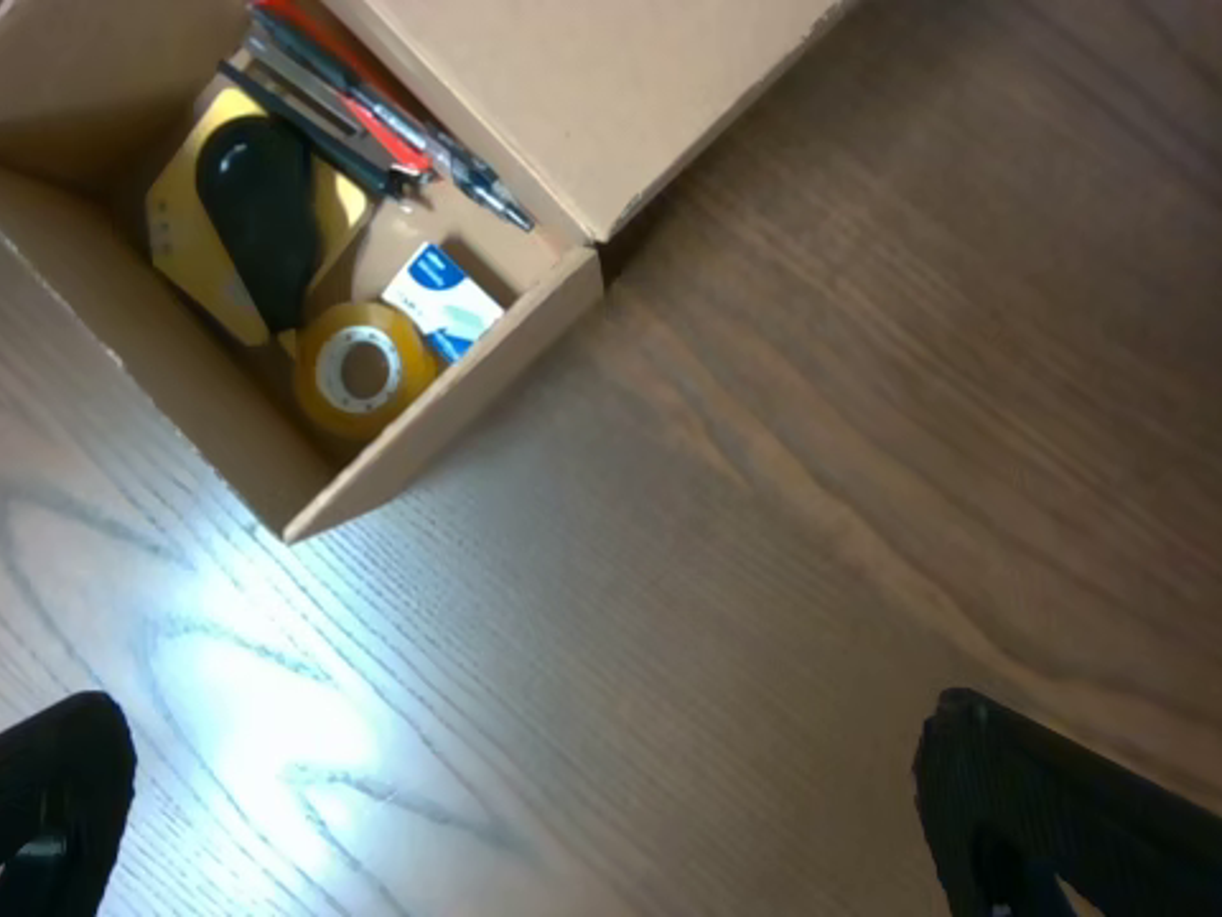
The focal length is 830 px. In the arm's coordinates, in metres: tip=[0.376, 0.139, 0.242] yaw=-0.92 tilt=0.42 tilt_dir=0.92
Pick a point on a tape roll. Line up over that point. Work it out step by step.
Tape roll: at (360, 362)
Spot straight below the gripper: (586, 525)
Gap right in the image ≈ -0.091 m
Gap up in the image ≈ 0.067 m
Image right, in the arm's axes = (cos(yaw), sin(yaw)) = (cos(-0.92), sin(-0.92)) = (0.606, -0.796)
Image up, in the arm's axes = (-sin(yaw), cos(yaw)) = (0.796, 0.606)
Move = gap right * image right + gap up * image up = -0.091 * (0.606, -0.796) + 0.067 * (0.796, 0.606) = (-0.002, 0.113) m
New position = tip + move = (0.376, 0.139) + (-0.002, 0.113) = (0.374, 0.252) m
Length of the move = sqrt((-0.002)^2 + 0.113^2) = 0.113 m
Already lined up (within 0.02 m)? 0.113 >= 0.02, so no
